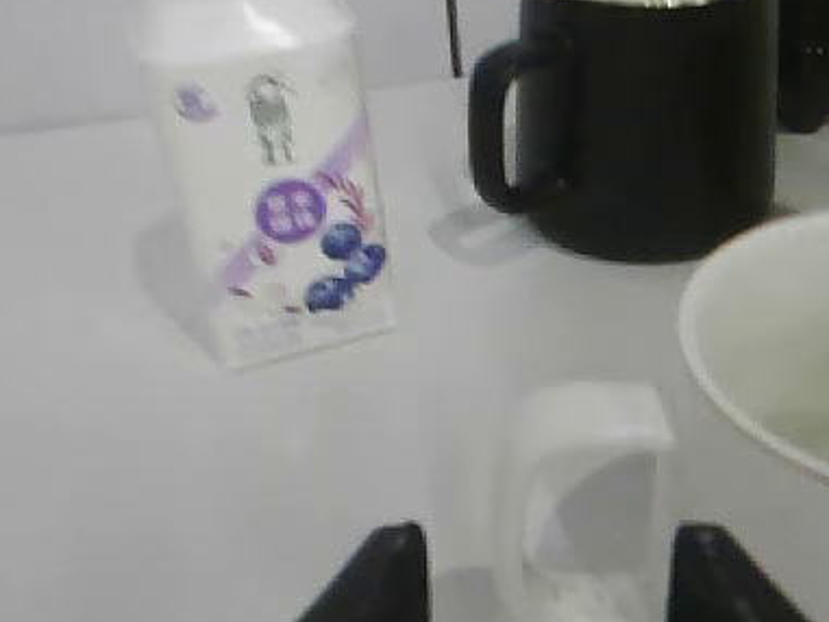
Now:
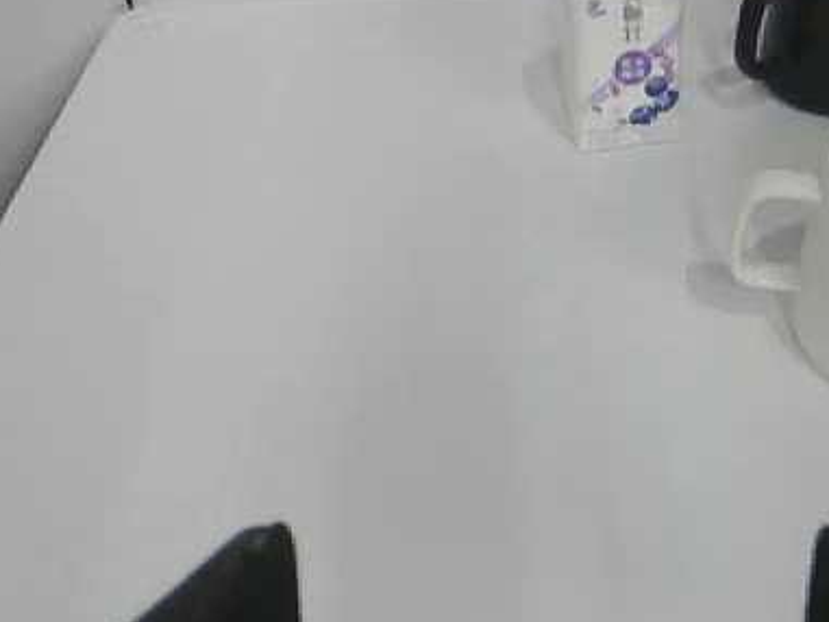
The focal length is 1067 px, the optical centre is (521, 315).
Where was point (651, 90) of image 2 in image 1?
[333, 248]
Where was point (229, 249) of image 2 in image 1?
out of view
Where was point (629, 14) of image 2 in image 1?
[263, 111]
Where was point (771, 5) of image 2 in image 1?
[517, 85]
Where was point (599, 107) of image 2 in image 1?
[244, 288]
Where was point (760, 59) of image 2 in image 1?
[515, 181]
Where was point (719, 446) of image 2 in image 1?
out of view
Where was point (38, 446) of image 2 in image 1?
out of view
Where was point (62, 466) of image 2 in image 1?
out of view
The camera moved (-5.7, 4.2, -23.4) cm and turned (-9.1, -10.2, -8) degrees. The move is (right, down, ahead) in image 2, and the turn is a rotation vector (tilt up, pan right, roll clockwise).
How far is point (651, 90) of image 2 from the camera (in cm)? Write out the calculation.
Match in image 1: (333, 248)
Lens distortion: small
With the camera's turn undone = (333, 248) rotated by (9.1, 10.2, 8) degrees = (546, 64)
Disparity in x = 546 − 651 = -105 px
Pixels from centre = 546 − 521 = 25 px
Depth = (focal length × move right − pixels from centre × move ahead) / disparity = (1067 × (-5.7) − 25 × (-23.4)) / (-105) = (-6081.9 − (-585)) / (-105) = -5496.9 / (-105) = 52.4 cm
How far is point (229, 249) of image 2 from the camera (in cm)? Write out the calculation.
Match in image 1: out of view, so can't triangulate
Depth ≈ 50.6 cm
